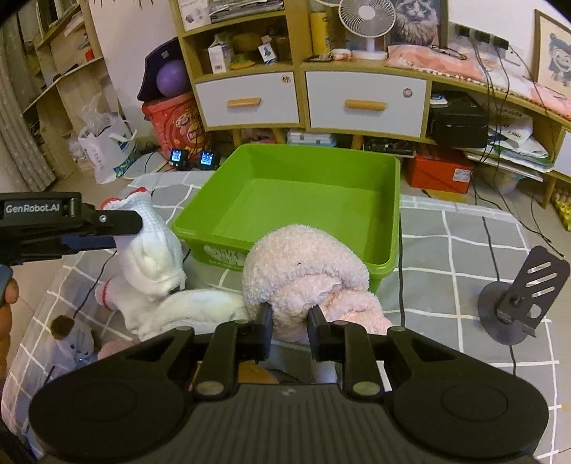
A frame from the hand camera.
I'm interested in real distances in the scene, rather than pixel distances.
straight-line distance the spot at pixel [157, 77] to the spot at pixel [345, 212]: 993 mm
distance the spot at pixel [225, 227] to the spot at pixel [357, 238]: 187 mm
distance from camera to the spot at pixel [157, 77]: 822 mm
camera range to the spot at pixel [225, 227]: 380 mm
